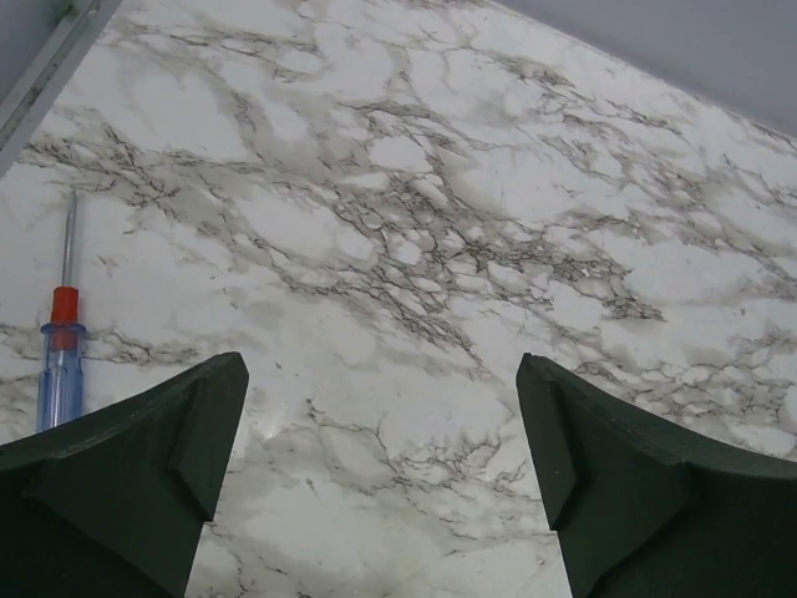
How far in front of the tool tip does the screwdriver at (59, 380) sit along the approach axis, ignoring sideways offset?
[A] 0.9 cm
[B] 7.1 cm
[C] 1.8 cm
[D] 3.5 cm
[B] 7.1 cm
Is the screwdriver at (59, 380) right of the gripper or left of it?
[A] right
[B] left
[B] left
